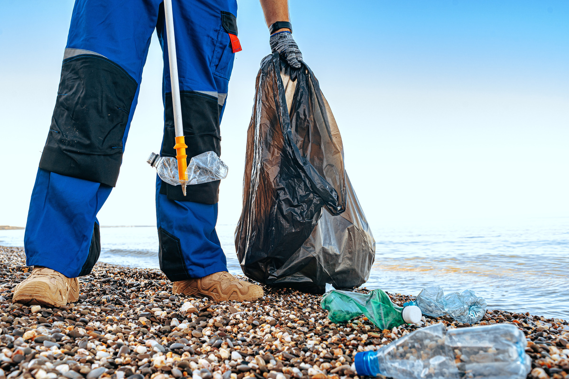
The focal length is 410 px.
[request] checking depth order, the crushed clear plastic bottle in grabber seen at (x=193, y=171) or the green plastic bottle seen at (x=369, y=308) nearer the camera?
[reply] The green plastic bottle
[request] At what distance from the camera does the gray knit glove seen at (x=287, y=48) appear?
[reply] 126.8cm
[request] Camera distance of the black plastic garbage bag seen at (x=298, y=189)?
[reply] 120.2cm
[request] does the camera sit more than 50cm from the black knee pad seen at (x=89, y=119)
[reply] Yep
[request] Please report the distance between the lens and the beige work boot seen at (x=218, y=288).
[reply] 115.2cm
[request] Determine the distance from the crushed clear plastic bottle in grabber seen at (x=193, y=171) to point (x=183, y=284).
[reply] 33.7cm
[request] How far from the camera would you say point (x=196, y=232) is?
[reply] 116.4cm
[request] the camera and point (x=183, y=284) less than 300cm apart?
[reply] Yep
